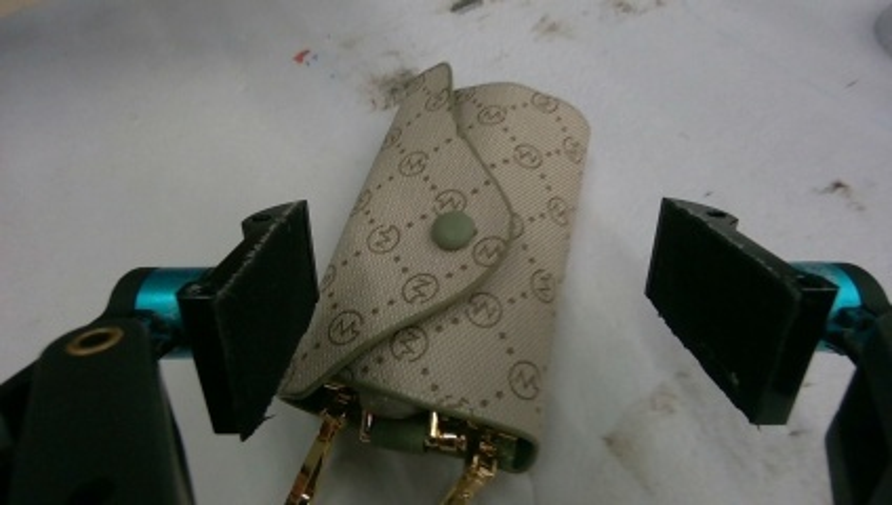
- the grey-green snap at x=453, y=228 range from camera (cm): 10.9
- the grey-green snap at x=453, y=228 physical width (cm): 1.0
